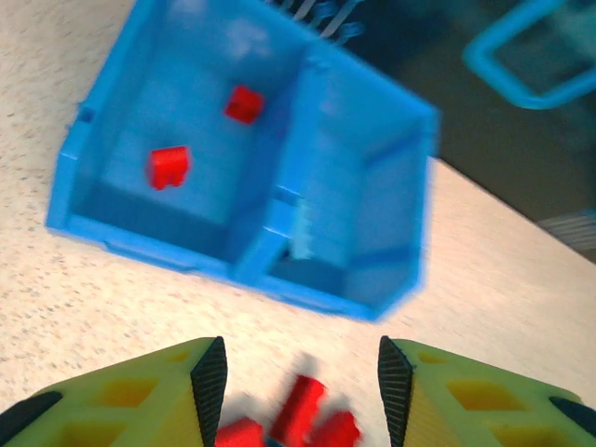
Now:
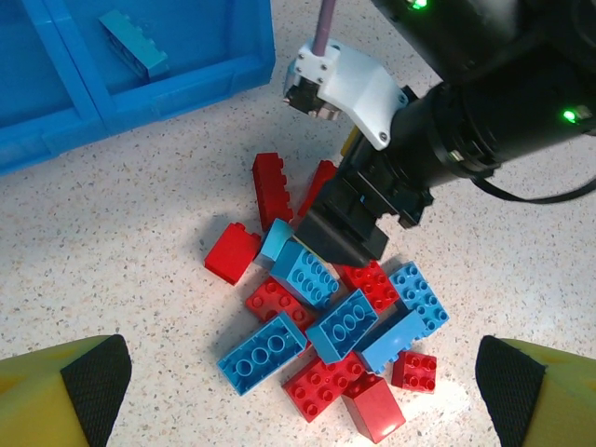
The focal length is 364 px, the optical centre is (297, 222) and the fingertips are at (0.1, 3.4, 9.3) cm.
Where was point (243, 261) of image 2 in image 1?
out of view
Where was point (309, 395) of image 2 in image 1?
out of view
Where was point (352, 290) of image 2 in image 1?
out of view
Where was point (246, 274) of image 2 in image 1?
out of view
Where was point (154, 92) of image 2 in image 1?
[283, 287]
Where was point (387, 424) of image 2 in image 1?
out of view
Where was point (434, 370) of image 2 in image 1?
out of view
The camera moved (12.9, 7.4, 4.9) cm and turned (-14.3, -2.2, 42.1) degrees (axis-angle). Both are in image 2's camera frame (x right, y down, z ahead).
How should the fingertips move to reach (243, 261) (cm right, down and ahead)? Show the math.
Match in image 1: out of view, so can't triangulate
Depth by eye ≈ 29.1 cm
Right of the camera = (x - centre x) * depth / focal length = (243 - 297) * 29.1 / 364 = -4.3 cm
Down from the camera = (y - centre y) * depth / focal length = (261 - 222) * 29.1 / 364 = 3.1 cm
Offset = (right, down, depth) - fingertips = (-4.3, 3.1, 29.1) - (0.1, 3.4, 9.3) = (-4.4, -0.3, 19.8) cm
Is that point where the fingertips would close? no
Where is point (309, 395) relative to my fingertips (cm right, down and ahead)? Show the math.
Match in image 1: out of view, so can't triangulate
Depth by eye ≈ 28.7 cm
Right of the camera = (x - centre x) * depth / focal length = (309 - 297) * 28.7 / 364 = 0.9 cm
Down from the camera = (y - centre y) * depth / focal length = (395 - 222) * 28.7 / 364 = 13.6 cm
Offset = (right, down, depth) - fingertips = (0.9, 13.6, 28.7) - (0.1, 3.4, 9.3) = (0.8, 10.2, 19.4) cm
Is that point where the fingertips would close? no
